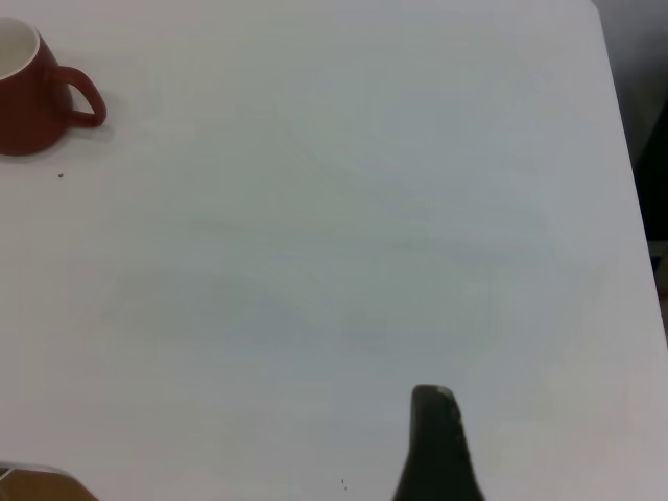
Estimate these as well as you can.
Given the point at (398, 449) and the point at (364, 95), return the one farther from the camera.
the point at (364, 95)
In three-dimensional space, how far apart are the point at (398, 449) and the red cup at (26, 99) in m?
0.388m
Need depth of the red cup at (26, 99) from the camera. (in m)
0.501m
